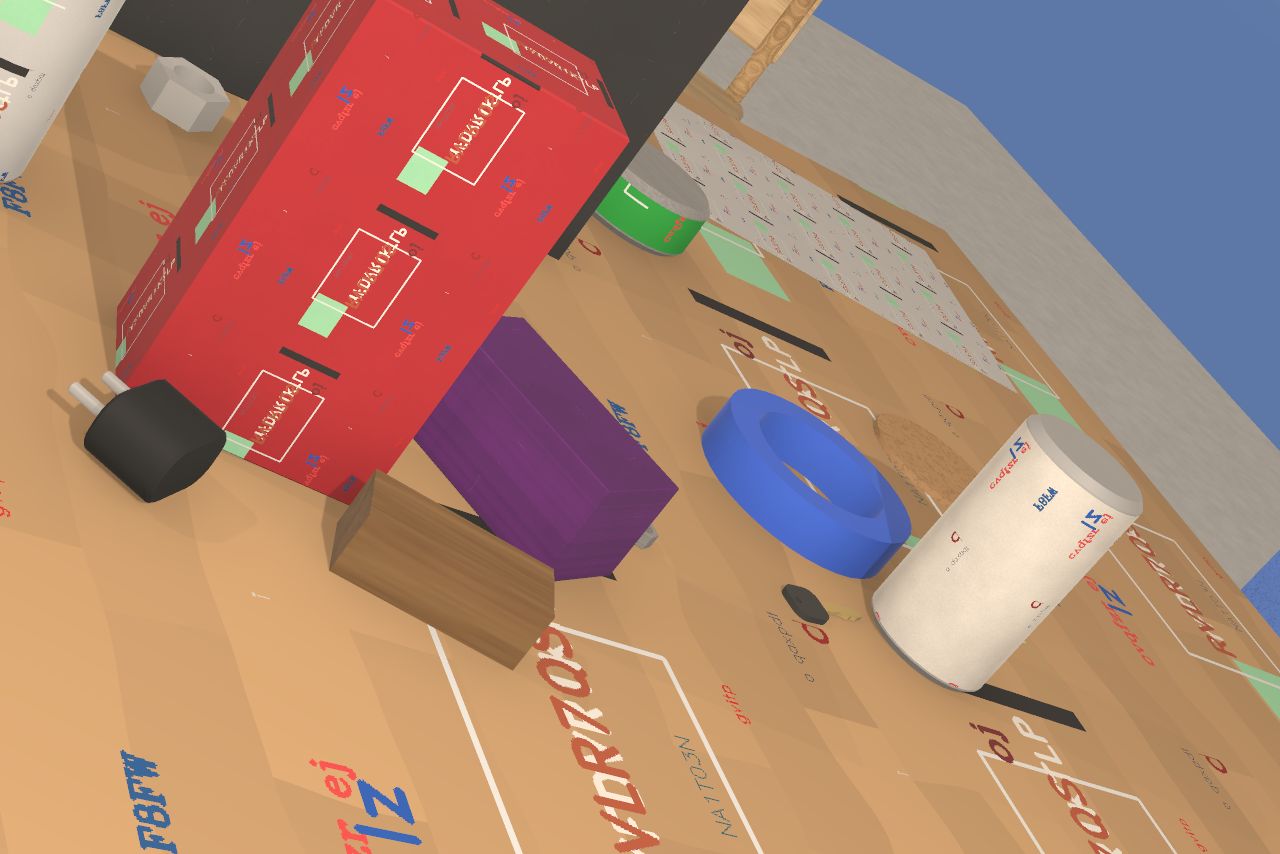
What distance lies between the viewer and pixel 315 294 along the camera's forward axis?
0.67 meters

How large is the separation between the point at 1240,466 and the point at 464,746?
498.0 centimetres

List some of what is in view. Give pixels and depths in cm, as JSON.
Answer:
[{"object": "coaster", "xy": [923, 458], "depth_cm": 116.2}]

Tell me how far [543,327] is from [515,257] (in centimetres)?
29.3

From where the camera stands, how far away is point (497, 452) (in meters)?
0.77

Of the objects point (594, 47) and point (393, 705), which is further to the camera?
point (594, 47)

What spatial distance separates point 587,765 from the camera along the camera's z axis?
685 mm

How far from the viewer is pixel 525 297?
0.99m

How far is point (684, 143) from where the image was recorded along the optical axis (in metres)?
1.40

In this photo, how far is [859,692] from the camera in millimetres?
866

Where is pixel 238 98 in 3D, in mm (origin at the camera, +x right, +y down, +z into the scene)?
(-192, -157, 963)

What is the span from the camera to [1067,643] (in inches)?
42.44

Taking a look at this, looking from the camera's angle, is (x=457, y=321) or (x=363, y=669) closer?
(x=363, y=669)

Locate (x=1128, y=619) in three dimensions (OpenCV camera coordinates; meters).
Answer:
(0.285, 0.112, 1.175)

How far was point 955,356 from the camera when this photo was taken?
139.8 centimetres

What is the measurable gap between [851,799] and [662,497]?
0.14 m

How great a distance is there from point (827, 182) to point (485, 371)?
84.0cm

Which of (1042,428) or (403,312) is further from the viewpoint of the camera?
(1042,428)
